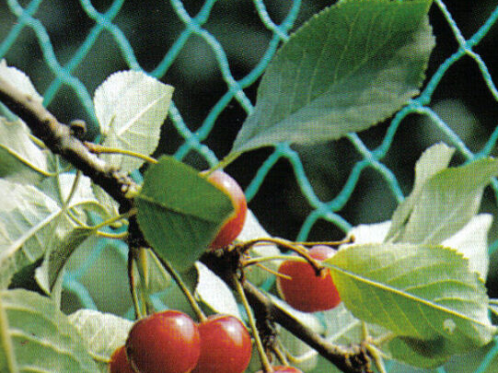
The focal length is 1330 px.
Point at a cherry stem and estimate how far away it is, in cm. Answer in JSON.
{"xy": [253, 327], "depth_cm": 32.4}
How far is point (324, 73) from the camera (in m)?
0.289
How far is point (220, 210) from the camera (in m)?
0.260
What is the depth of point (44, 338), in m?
0.271
